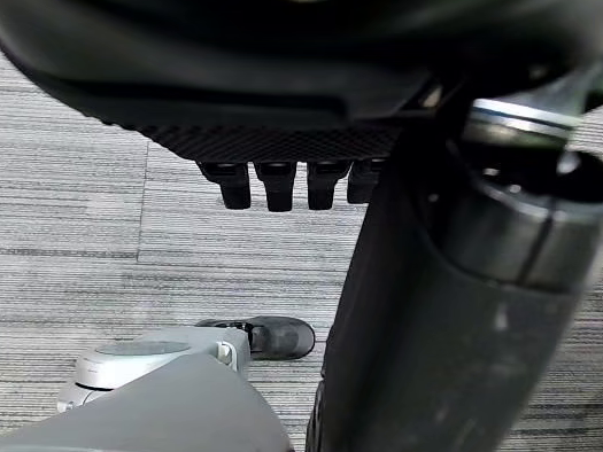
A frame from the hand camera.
Is the separation between pixel (28, 451) and the camera under 12 cm? -> Yes
Could you work out the distance between pixel (449, 36) and pixel (271, 356)? Answer in a sentence. -> I'd say 53.7 cm.
How far off is pixel (309, 134) from pixel (28, 451)? Tell me briefly. -> ~9.8 cm
